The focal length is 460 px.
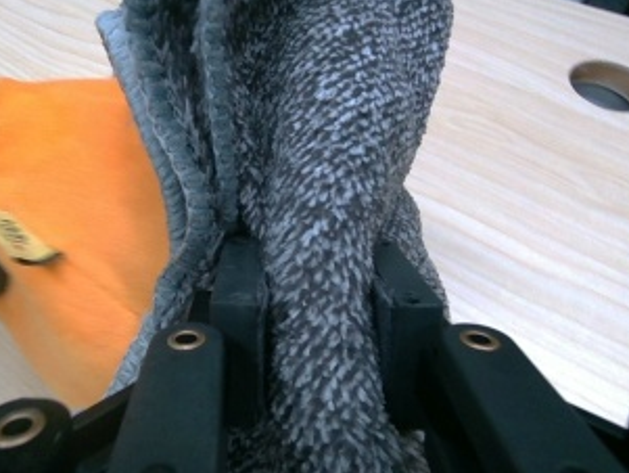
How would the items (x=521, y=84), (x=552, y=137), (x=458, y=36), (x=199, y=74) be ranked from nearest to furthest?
(x=199, y=74) < (x=552, y=137) < (x=521, y=84) < (x=458, y=36)

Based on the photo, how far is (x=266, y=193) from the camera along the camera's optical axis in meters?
0.090

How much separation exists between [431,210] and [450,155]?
42mm

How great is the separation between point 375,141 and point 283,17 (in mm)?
32

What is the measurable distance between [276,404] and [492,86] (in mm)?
285

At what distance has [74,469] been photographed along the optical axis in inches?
2.27

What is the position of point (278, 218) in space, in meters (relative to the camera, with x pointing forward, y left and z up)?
(0.084, 0.007, 0.003)

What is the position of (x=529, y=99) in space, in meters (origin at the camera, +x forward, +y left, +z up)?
(0.298, -0.133, 0.085)

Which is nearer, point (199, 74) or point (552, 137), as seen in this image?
point (199, 74)

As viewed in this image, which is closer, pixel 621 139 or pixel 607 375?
pixel 607 375

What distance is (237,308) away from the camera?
0.228 feet

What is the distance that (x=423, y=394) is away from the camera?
7.5 cm

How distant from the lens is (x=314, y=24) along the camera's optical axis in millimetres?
89

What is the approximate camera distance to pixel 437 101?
11.46 inches

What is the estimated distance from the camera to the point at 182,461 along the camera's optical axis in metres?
0.047

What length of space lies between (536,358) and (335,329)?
16.3 centimetres

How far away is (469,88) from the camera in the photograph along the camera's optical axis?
30.0 centimetres
